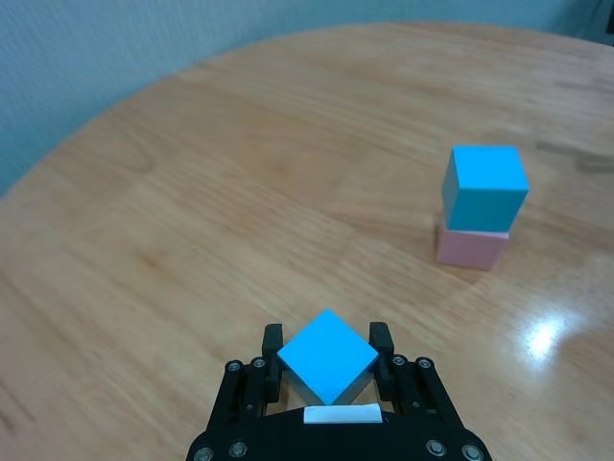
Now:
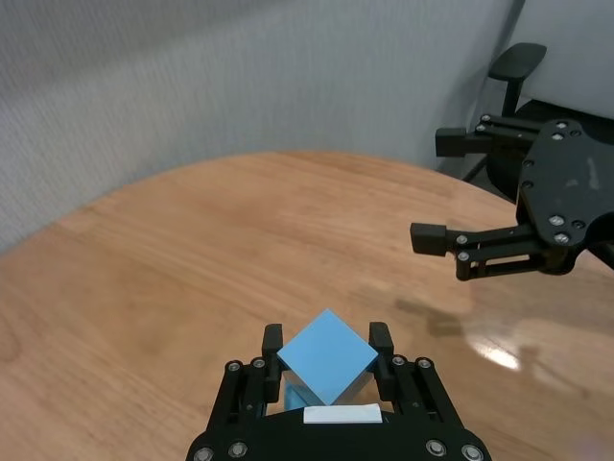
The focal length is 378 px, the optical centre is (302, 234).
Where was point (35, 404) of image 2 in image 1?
[174, 203]
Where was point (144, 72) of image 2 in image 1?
out of view
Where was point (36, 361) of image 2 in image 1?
[170, 173]
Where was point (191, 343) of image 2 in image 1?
[320, 166]
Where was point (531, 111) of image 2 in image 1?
out of view
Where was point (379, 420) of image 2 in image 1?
on the gripper
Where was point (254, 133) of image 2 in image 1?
[357, 18]
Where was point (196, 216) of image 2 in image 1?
[311, 71]
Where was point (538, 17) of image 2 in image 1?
out of view
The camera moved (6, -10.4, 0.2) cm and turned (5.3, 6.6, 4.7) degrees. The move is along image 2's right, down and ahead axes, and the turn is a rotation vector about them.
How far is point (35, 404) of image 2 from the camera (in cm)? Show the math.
In image 1: (174, 203)
Lens distortion: small
With the camera's turn undone = (174, 203) rotated by (-5.3, -6.6, -4.7) degrees = (123, 250)
Shift in y = 250 - 404 = -154 px
Pixels from centre = 250 - 234 = 16 px
Depth = (focal length * move down - pixels from centre * move ahead) / shift = (378 * (-10.4) - 16 * 0.2) / (-154) = (-3931.2 - 3.2) / (-154) = -3934.4 / (-154) = 25.5 cm
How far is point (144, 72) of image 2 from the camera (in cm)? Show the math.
In image 1: out of view, so can't triangulate
Depth by eye: about 37.9 cm
